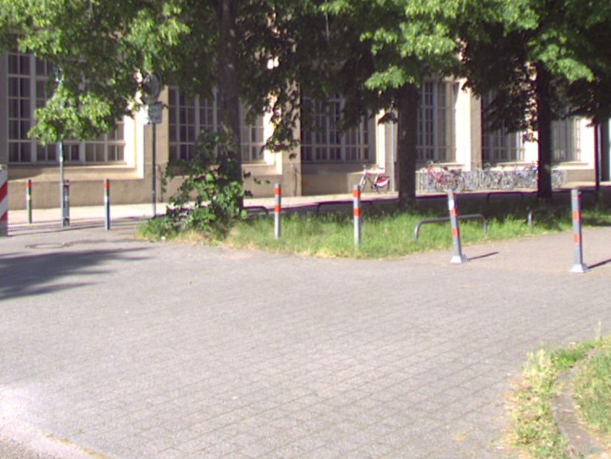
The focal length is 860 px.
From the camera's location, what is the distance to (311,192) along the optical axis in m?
31.5

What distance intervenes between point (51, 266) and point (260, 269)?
2.98 metres

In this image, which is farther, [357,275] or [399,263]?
[399,263]

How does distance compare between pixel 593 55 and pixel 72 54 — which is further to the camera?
pixel 593 55

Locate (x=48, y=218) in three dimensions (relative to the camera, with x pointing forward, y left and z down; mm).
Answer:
(21991, 6666, -274)

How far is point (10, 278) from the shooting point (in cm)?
1089

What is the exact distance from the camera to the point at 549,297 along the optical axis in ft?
27.8

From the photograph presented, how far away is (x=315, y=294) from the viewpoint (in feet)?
29.3

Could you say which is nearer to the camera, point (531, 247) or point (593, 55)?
point (531, 247)

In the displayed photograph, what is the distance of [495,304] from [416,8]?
5.42 meters

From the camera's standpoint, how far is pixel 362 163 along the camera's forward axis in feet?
114

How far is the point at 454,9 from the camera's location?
11.9 m

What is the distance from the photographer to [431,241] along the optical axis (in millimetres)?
13810

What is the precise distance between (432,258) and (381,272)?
5.31ft

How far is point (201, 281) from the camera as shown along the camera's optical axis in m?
10.3

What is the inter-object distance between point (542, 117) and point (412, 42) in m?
11.2

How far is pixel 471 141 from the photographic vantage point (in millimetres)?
39660

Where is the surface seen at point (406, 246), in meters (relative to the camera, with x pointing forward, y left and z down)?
(12.45, -1.42, 0.23)

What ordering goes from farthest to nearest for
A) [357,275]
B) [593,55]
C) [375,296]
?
[593,55], [357,275], [375,296]

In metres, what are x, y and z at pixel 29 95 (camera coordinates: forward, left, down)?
(22.91, 7.55, -3.53)

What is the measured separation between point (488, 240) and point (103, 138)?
6.11m

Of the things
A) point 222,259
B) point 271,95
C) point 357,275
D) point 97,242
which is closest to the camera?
point 357,275

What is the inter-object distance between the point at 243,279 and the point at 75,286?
6.50 ft
